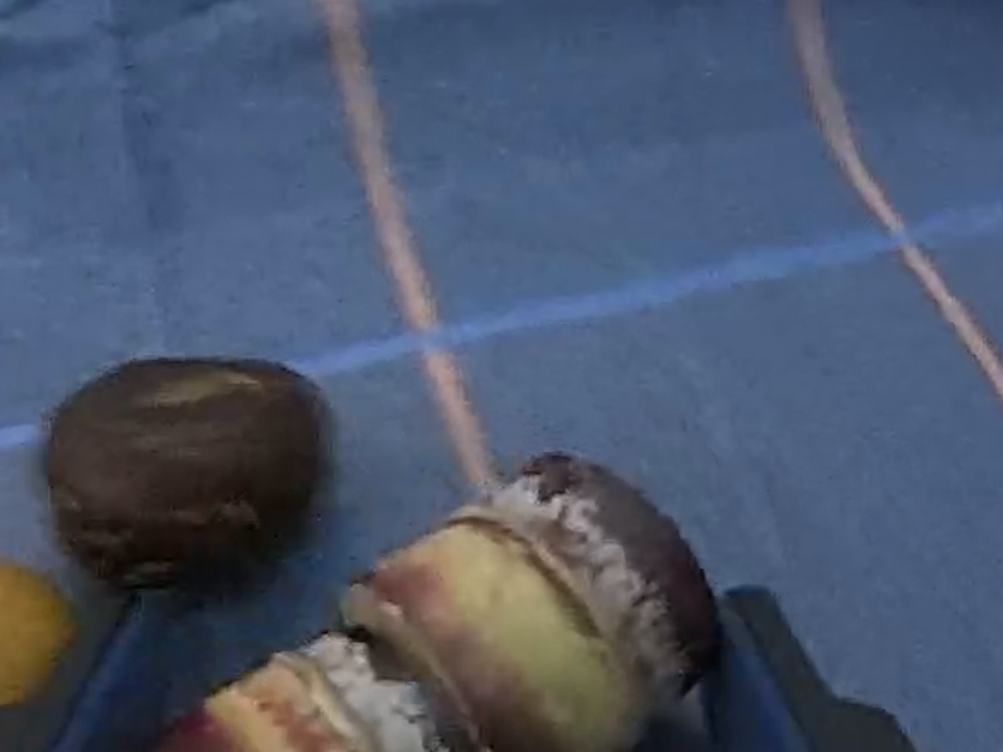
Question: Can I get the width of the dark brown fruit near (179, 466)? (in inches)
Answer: 1.3 in

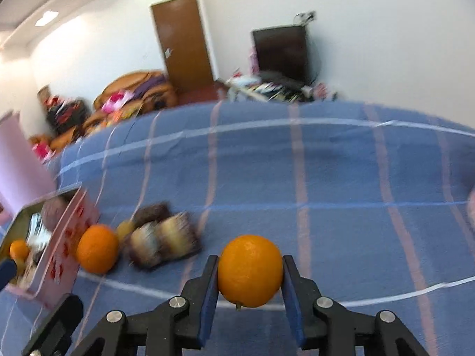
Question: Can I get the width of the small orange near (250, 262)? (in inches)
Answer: 1.3 in

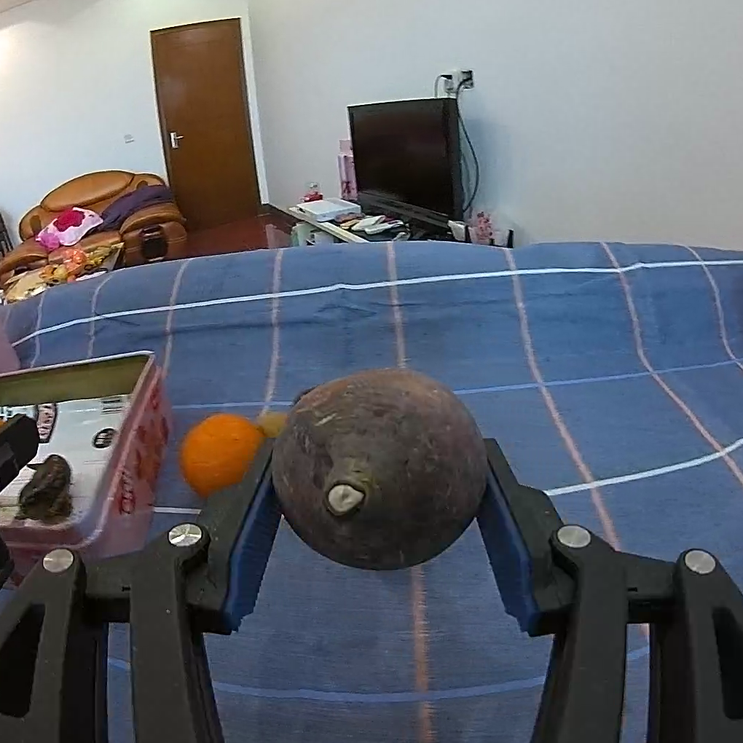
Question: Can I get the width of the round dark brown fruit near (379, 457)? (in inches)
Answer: 1.8 in

